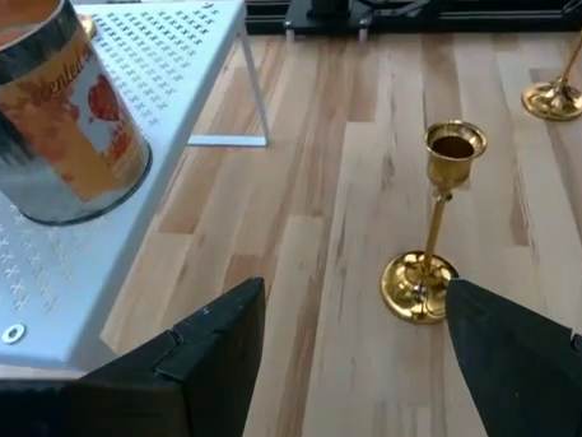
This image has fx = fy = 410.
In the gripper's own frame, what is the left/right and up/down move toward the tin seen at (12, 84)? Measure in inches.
Aligning the claw with the tin seen at (12, 84) in the gripper frame takes 5.3 in to the left and 2.2 in up.
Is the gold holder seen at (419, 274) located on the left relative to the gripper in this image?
no
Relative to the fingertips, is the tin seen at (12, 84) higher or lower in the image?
The tin seen at (12, 84) is higher in the image.
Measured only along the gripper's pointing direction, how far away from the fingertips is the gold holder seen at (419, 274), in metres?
That'd be 0.207 m.
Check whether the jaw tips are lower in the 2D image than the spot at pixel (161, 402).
No.
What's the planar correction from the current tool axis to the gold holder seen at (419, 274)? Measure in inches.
Move the gripper 2.8 in to the right and 3.6 in down.
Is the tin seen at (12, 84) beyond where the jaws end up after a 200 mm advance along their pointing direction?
no
